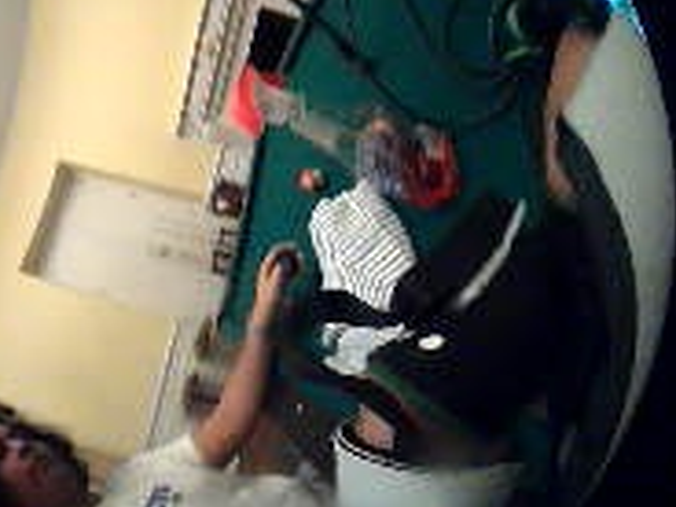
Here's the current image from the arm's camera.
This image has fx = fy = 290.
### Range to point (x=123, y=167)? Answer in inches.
Around 95.0 inches

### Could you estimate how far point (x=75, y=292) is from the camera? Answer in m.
Around 2.080 metres

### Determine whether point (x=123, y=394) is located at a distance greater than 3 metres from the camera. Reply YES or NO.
NO

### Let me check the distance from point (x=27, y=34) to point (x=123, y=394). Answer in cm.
Around 420.3 centimetres

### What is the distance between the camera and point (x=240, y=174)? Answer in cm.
Around 297.0 centimetres

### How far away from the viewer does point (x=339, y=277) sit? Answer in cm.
Around 44.3 centimetres

